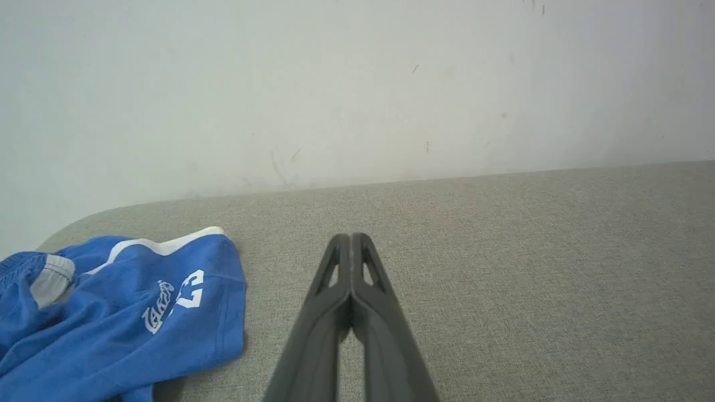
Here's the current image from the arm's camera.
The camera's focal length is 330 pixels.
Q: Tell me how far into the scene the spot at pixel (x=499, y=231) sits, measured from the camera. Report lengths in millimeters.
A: roughly 333mm
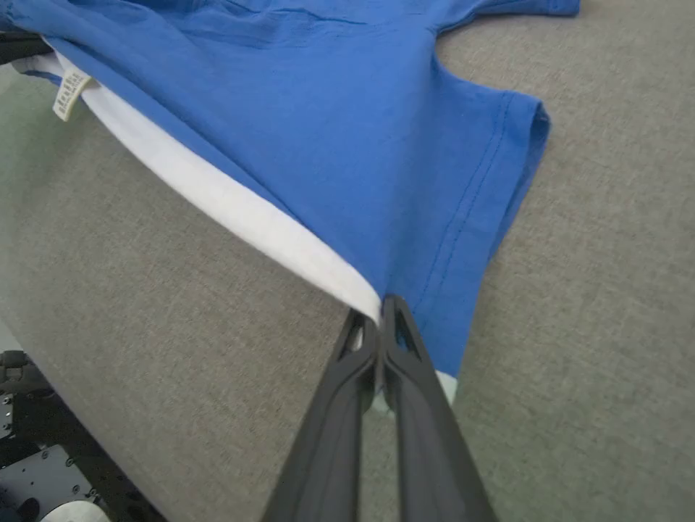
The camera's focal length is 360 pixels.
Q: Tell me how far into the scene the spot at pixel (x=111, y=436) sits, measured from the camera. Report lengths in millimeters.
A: roughly 159mm
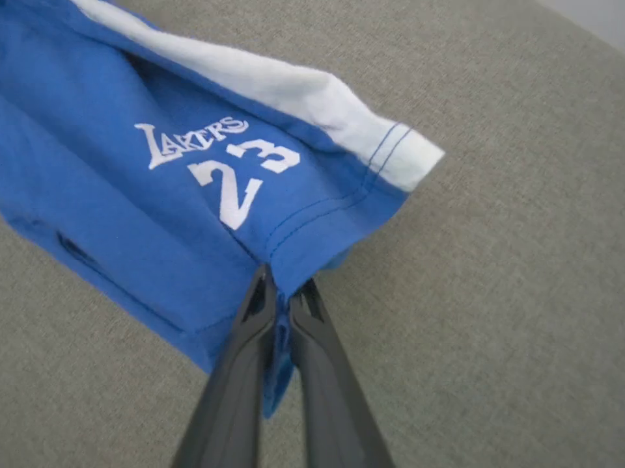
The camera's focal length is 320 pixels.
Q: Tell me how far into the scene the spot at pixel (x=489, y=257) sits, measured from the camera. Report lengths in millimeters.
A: roughly 173mm
